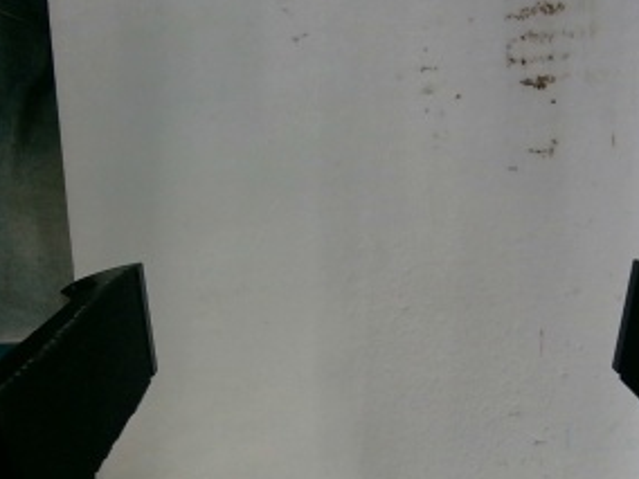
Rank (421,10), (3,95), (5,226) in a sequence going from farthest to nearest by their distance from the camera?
(3,95), (5,226), (421,10)

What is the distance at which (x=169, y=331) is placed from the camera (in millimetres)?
253

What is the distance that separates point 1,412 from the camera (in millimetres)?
58

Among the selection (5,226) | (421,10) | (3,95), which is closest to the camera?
(421,10)

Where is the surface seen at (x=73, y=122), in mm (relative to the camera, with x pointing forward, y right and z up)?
(250, -124, 59)

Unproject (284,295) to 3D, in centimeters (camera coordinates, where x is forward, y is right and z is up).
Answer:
(25.0, -1.8, -2.9)

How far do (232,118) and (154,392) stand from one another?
147mm

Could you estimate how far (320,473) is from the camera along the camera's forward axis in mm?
254

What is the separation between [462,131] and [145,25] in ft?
0.54

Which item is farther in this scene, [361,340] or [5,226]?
[5,226]

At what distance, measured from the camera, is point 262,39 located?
24.3cm

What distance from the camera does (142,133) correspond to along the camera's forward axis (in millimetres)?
248

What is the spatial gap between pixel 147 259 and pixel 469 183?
0.17 m

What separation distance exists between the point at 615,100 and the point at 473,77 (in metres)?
0.07

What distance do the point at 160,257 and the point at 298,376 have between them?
0.306 ft

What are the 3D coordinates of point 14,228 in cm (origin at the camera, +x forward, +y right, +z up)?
(31.0, -19.1, 0.7)

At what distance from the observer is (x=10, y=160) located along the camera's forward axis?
319 millimetres

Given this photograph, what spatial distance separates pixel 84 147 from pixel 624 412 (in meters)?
0.31

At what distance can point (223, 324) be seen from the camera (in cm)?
25.2

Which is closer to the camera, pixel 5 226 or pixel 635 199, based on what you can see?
pixel 635 199

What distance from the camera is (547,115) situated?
0.786ft

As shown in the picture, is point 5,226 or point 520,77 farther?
point 5,226

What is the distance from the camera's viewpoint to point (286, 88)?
0.24 metres
